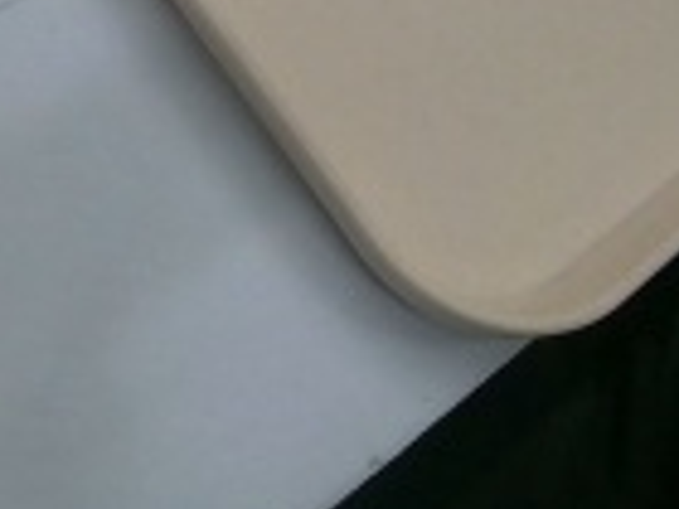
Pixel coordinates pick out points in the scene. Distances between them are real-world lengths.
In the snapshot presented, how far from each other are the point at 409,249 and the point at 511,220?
0.078 ft

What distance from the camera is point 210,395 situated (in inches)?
7.09

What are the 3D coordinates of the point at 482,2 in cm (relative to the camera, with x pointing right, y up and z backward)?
(3.0, 5.4, -22.7)

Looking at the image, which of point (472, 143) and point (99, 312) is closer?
point (99, 312)

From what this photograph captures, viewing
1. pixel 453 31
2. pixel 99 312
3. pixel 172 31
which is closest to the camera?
pixel 99 312

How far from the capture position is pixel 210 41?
0.20 metres

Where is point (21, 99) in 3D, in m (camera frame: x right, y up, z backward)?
(-0.057, 0.028, -0.182)

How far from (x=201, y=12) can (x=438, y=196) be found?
5.7 centimetres

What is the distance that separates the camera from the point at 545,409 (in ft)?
0.83

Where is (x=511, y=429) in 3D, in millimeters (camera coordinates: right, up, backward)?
(34, -35, -230)

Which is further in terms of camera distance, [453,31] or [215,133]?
[453,31]

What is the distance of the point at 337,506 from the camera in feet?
0.61

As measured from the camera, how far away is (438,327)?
0.665 feet

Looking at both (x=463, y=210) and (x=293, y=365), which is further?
(x=463, y=210)

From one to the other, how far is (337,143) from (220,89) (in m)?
0.02

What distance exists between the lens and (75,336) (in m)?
0.17

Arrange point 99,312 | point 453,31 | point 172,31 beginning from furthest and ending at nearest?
point 453,31 > point 172,31 > point 99,312

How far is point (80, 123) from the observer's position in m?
0.19

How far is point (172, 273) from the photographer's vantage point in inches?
7.24

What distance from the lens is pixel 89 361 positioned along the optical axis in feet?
0.57

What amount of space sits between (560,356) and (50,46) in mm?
139

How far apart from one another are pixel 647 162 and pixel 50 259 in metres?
0.13

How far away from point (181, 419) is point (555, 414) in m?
0.11
